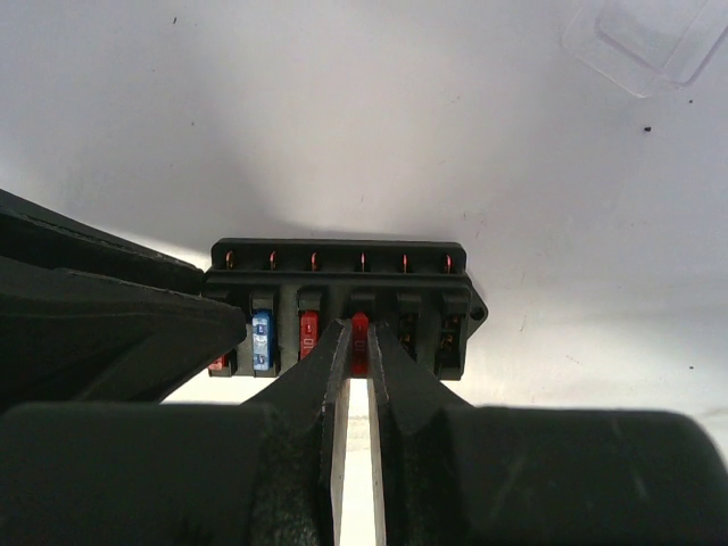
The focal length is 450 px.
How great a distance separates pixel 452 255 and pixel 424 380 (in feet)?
0.245

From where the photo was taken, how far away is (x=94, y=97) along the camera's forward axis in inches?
5.86

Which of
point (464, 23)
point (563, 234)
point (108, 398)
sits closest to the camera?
point (108, 398)

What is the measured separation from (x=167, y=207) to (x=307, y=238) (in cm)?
5.2

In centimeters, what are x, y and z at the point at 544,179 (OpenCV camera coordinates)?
(6.3, -3.5, 15.9)

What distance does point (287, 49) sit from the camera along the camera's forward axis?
0.476ft

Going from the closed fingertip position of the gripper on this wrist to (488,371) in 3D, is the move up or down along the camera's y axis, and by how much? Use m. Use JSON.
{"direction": "down", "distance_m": 0.021}

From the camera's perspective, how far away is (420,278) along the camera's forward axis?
6.07 inches

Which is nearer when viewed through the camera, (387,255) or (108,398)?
(108,398)

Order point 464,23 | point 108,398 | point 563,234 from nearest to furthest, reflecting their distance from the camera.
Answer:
point 108,398 < point 464,23 < point 563,234

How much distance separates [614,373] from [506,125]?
11.2cm

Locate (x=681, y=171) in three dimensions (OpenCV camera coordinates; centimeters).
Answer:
(11.4, -3.8, 16.0)

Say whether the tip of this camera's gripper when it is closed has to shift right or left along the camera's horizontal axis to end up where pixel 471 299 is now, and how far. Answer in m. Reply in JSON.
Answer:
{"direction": "right", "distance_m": 0.044}

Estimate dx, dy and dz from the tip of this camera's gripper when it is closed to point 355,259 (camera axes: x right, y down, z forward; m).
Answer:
(0.001, -0.024, 0.012)

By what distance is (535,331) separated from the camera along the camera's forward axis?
0.178 meters

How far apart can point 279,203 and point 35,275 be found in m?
0.079

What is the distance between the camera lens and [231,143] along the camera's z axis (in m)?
0.154

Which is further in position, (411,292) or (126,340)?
(411,292)

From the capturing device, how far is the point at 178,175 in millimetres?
157

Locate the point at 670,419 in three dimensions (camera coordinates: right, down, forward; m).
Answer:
(0.023, 0.011, 0.034)

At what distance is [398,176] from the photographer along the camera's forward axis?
158 millimetres

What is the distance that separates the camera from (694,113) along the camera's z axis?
6.05 inches

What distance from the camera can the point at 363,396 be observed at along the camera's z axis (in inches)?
7.33

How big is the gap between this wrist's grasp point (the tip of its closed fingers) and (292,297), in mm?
23

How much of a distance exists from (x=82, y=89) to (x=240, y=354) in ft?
0.342

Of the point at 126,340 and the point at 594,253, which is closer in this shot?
the point at 126,340

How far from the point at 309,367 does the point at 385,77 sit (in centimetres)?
10.1
